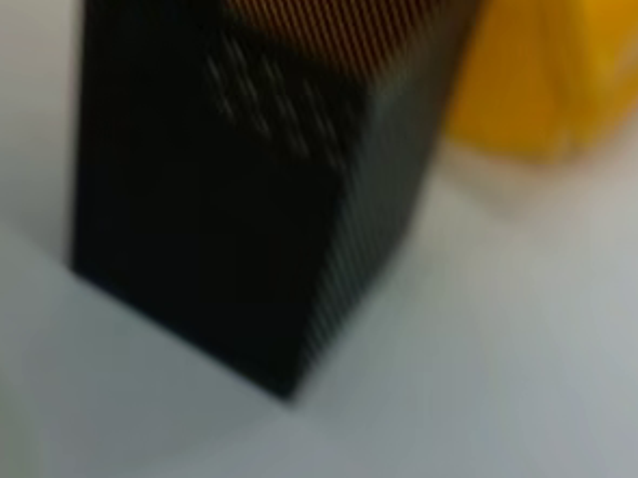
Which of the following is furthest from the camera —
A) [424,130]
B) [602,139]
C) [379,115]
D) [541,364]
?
[602,139]

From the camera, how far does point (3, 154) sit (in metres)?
0.37

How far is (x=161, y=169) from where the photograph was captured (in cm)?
30.6

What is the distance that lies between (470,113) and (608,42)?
0.05m

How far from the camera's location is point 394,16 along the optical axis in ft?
1.08

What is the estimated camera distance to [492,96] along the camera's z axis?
0.38m

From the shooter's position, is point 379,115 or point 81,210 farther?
point 81,210

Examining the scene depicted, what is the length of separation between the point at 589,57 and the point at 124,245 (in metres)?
0.13

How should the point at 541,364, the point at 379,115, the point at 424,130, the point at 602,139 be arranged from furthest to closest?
the point at 602,139
the point at 541,364
the point at 424,130
the point at 379,115

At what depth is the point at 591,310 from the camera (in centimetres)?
37.7

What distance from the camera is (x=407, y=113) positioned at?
0.971ft

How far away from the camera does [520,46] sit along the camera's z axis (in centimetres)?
35.5

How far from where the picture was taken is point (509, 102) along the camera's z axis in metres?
0.37

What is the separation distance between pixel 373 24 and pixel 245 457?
113 millimetres

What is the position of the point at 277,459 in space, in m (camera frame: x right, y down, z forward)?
(-0.010, 0.054, 0.330)

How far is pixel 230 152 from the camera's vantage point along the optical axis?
0.953ft

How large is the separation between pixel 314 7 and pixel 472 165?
87mm

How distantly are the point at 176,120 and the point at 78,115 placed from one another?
0.03m

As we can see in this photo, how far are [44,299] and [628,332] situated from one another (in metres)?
0.16

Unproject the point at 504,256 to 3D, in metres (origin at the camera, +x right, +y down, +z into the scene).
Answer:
(0.052, 0.005, 0.383)

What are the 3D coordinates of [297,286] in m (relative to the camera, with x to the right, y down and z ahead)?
(-0.005, 0.011, 0.308)

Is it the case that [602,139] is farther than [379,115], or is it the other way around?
[602,139]
